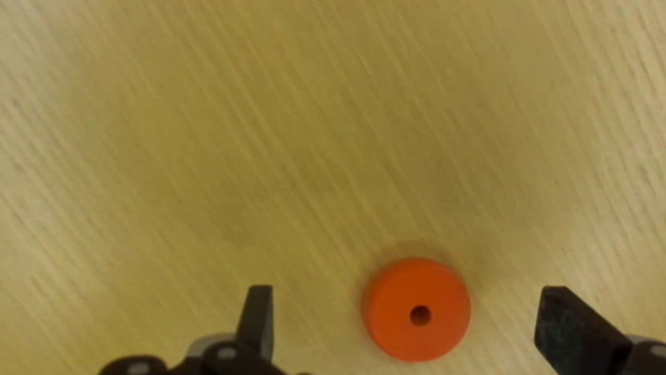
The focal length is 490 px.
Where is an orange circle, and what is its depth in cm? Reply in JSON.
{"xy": [416, 296], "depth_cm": 17.0}
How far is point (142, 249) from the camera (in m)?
0.171
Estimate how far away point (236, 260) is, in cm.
17.3
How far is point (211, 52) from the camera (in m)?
0.159
